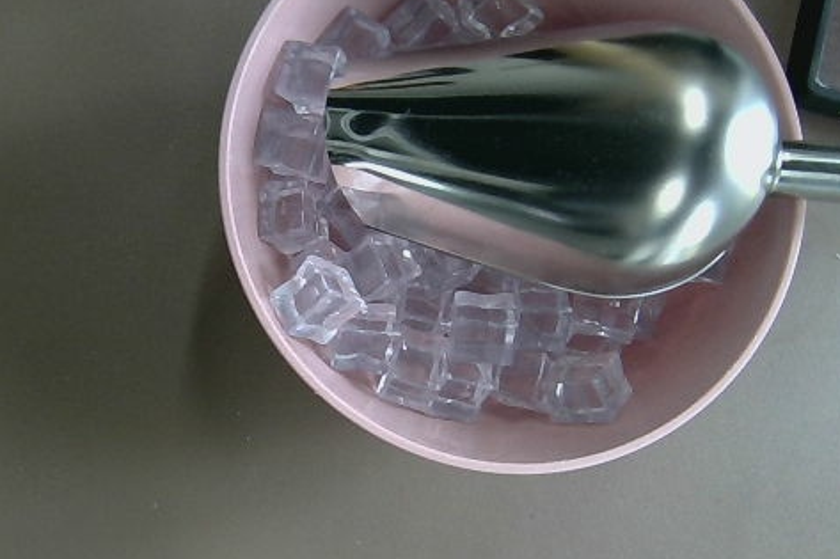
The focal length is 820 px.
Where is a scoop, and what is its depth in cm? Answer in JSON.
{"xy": [592, 160], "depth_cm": 26.1}
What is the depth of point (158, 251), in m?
0.359
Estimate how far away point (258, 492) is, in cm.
36.0
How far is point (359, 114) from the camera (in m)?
0.279
